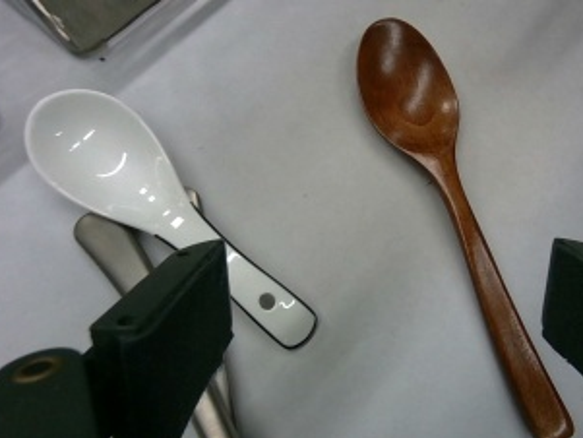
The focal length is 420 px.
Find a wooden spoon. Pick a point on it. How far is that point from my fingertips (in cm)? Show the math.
Where the fingertips would meet: pixel (390, 261), depth ≈ 11.4 cm
Wooden spoon: pixel (403, 82), depth ≈ 17.7 cm
Forward = object depth - fingertip depth = 17.7 - 11.4 = 6.3 cm
Right of the fingertips ≈ 1.1 cm
Down from the fingertips ≈ -7.1 cm
Total distance = sqrt(forward^2 + right^2 + down^2) = sqrt(6.3^2 + 1.1^2 + (-7.1)^2) = 9.6 cm
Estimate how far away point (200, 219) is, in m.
0.160
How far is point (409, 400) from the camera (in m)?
0.156
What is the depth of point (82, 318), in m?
0.159
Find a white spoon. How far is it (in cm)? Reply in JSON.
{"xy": [95, 152], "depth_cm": 16.6}
